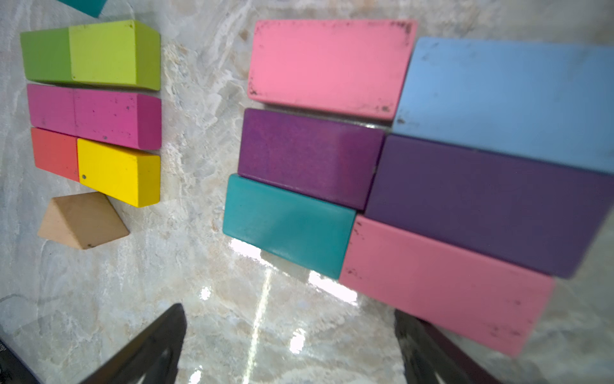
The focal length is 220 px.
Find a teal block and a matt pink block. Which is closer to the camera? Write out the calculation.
Teal block: at (295, 226), depth ≈ 9.6 cm
Matt pink block: at (484, 298), depth ≈ 7.3 cm
Comparison: 7.3 < 9.6
Answer: matt pink block
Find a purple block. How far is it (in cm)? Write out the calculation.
Pixel: (310, 156)
Edge pixels: (242, 136), (374, 171)
Size in the image = √((374 - 242)² + (171 - 136)²) = 137 px
Physical size ≈ 5.9 cm
Depth = focal length × physical size / size in the image = 220 × 5.9 / 137 = 9.5 cm
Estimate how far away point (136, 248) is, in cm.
16.2
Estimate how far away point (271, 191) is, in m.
0.097
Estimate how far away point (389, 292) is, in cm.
8.4
